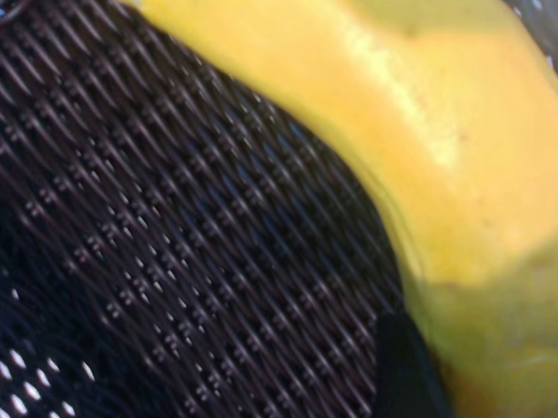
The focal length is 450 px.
Could you estimate how far the spot at pixel (279, 334) is from the camera? 21.5 centimeters
Give me the range from the camera to the spot at pixel (26, 108). 20.1 centimeters
What is the distance between the camera and the spot at pixel (293, 173)? 21.6 centimeters
